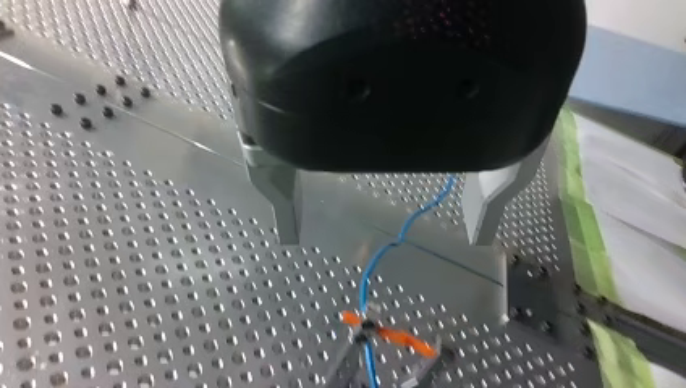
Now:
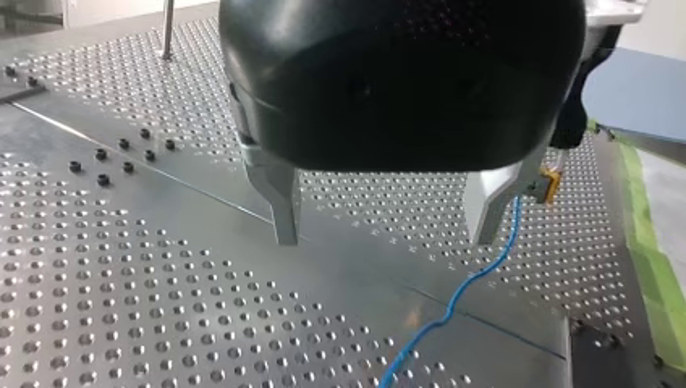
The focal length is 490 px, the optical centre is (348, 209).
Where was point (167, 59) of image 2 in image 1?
[132, 6]
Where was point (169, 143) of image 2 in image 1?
[144, 90]
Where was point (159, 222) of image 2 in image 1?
[144, 163]
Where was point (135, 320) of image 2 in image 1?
[134, 248]
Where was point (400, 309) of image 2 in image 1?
[365, 244]
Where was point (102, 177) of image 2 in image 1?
[84, 120]
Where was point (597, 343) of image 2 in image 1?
[529, 273]
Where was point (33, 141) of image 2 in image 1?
[11, 84]
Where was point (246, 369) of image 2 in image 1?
[236, 289]
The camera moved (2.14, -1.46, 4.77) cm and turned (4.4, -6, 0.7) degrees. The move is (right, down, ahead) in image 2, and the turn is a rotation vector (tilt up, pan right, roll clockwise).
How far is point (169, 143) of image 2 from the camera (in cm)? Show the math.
Same point in image 1: (144, 90)
Lens distortion: small
With the camera's turn undone = (144, 90) rotated by (-4.4, 6, -0.7) degrees = (203, 135)
Parallax in x = 203 − 169 = 34 px
Pixels from centre = 203 − 348 = -145 px
Depth = (focal length × move right − pixels from centre × move ahead) / parallax = (490 × 2.14 − (-145) × 4.77) / 34 = (1048.6 − (-691.65)) / 34 = 1740.25 / 34 = 51.2 cm
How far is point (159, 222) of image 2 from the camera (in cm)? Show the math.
Same point in image 1: (144, 163)
Lens distortion: small
With the camera's turn undone = (144, 163) rotated by (-4.4, 6, -0.7) degrees = (202, 204)
Parallax in x = 202 − 159 = 43 px
Pixels from centre = 202 − 348 = -146 px
Depth = (focal length × move right − pixels from centre × move ahead) / parallax = (490 × 2.14 − (-146) × 4.77) / 43 = (1048.6 − (-696.42)) / 43 = 1745.02 / 43 = 40.6 cm
